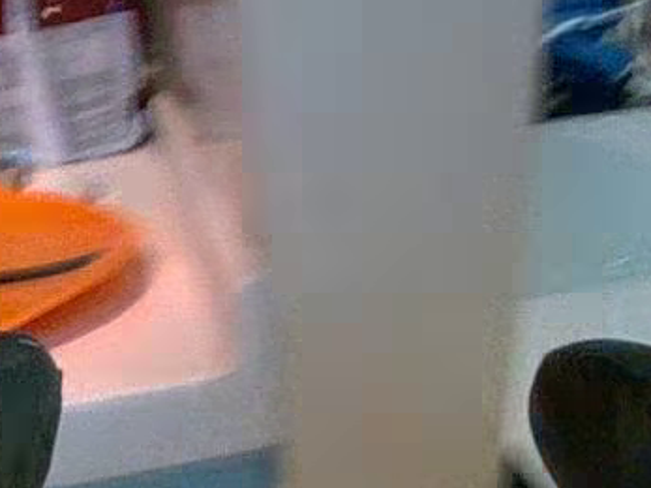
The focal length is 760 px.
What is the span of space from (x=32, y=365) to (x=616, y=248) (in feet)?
1.678

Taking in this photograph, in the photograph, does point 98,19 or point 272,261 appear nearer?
point 272,261

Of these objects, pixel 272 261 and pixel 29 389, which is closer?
pixel 29 389

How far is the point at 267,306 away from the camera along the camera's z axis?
248 mm

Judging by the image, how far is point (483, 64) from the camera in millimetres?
237

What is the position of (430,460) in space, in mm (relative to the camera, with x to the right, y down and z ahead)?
(40, 83, 289)

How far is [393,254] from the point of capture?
0.829 feet

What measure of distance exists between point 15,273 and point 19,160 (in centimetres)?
22.6

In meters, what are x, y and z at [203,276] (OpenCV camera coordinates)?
(-0.052, 0.014, 0.317)

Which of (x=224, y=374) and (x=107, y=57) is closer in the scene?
(x=224, y=374)

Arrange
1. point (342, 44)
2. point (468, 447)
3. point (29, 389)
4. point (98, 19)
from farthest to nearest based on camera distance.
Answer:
point (98, 19) > point (468, 447) > point (342, 44) > point (29, 389)

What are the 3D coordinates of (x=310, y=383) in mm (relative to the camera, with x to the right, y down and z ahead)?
(-5, 49, 262)

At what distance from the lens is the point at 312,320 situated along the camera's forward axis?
0.253m

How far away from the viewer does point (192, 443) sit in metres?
0.259

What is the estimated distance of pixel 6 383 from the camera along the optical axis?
0.080 metres

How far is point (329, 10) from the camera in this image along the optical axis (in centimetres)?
21.9

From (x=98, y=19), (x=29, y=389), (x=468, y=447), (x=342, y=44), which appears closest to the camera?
(x=29, y=389)

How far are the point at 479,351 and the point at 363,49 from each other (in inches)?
4.53

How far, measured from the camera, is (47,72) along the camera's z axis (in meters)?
0.528

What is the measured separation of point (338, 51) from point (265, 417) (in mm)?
124

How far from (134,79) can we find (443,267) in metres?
0.361

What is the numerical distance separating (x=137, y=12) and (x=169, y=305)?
0.311 m

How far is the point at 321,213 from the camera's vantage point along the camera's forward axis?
0.790 ft
